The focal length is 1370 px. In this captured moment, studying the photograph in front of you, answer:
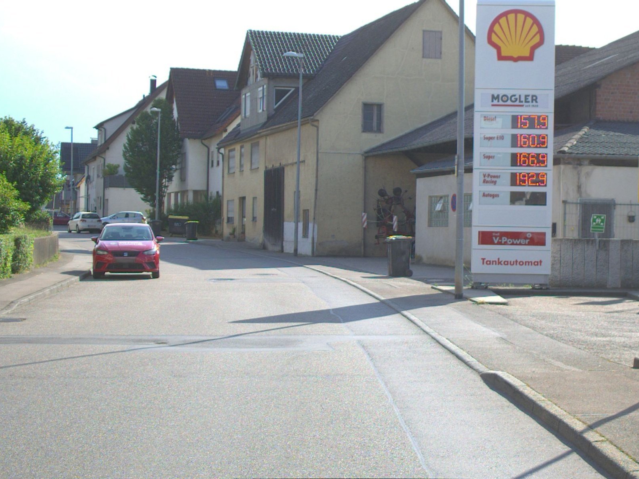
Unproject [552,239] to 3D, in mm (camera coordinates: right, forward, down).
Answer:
(4942, 29011, -7)

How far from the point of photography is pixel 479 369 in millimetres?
14444

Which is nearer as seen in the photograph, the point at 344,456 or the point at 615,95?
the point at 344,456

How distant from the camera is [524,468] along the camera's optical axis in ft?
28.2

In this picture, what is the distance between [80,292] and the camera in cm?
2961

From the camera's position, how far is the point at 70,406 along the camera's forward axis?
11525 mm

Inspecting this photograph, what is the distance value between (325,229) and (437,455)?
1877 inches

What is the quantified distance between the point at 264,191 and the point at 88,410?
2294 inches

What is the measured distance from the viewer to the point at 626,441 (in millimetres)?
8864

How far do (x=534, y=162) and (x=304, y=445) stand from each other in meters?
20.4

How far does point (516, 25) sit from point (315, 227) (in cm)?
3028

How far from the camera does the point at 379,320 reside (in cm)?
2126

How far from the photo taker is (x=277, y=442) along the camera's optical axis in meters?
9.63

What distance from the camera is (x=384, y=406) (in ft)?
38.0

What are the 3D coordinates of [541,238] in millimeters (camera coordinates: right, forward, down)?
(4719, 29041, -24)

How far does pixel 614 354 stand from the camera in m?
15.8

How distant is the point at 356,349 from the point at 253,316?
5.36 metres

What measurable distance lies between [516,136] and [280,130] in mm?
35745

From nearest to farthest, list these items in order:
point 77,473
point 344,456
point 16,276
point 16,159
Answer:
point 77,473 → point 344,456 → point 16,276 → point 16,159

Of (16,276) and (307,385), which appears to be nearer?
(307,385)

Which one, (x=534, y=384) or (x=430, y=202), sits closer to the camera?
(x=534, y=384)

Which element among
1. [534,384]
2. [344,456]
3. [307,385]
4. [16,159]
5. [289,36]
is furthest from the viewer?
[289,36]

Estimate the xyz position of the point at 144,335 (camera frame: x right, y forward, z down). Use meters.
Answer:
(-2.41, 18.93, 1.32)
